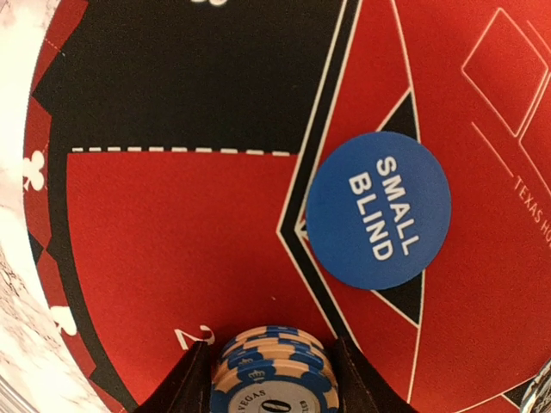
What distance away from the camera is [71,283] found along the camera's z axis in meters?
0.092

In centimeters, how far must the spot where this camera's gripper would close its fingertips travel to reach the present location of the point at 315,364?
2.2

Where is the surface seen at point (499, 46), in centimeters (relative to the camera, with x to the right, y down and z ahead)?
(9.1, -6.2, 8.0)

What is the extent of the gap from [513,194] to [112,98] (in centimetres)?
14.9

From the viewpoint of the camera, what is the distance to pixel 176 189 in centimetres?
8.8

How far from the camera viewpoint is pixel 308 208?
8.6 centimetres

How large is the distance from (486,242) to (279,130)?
8.6cm

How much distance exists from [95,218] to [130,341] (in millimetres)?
47

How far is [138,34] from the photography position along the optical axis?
8.2cm

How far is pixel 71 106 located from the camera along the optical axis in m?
0.085

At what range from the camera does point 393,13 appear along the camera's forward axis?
0.263 ft

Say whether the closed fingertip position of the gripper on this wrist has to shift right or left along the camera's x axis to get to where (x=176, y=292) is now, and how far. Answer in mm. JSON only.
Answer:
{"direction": "left", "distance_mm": 31}

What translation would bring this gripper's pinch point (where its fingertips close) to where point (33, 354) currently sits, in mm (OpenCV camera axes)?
(-115, 21, 6)

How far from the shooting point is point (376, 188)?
84mm

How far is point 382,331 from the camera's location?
3.66 inches

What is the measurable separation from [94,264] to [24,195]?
42mm

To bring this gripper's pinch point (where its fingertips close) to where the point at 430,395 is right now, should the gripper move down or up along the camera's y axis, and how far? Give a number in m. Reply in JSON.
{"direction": "down", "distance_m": 0.031}

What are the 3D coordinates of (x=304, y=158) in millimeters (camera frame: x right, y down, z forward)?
(11, -13, 86)

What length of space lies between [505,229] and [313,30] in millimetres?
100

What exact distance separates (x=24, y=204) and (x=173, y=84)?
0.248ft

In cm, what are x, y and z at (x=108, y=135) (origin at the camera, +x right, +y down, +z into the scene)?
(-5.2, -2.3, 8.6)

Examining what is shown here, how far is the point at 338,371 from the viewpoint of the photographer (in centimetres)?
8.7
